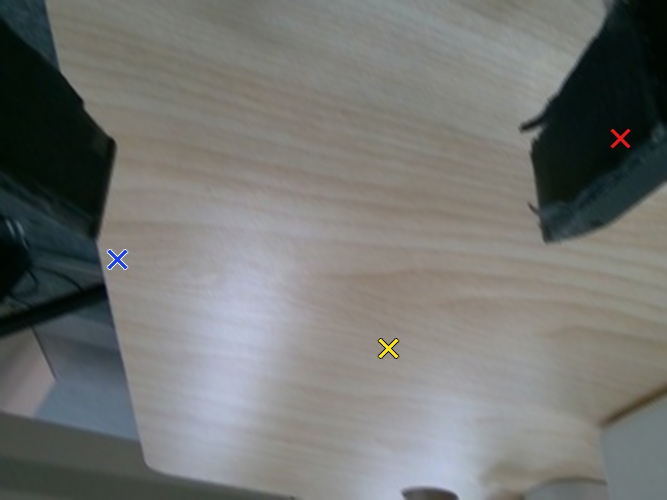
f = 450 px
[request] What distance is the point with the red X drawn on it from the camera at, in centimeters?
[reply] approx. 6.1 centimetres
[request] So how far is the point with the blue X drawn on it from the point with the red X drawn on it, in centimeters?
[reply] approx. 20.5 centimetres
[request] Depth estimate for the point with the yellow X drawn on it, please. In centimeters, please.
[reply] approx. 23.6 centimetres
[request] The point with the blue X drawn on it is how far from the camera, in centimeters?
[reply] approx. 21.2 centimetres
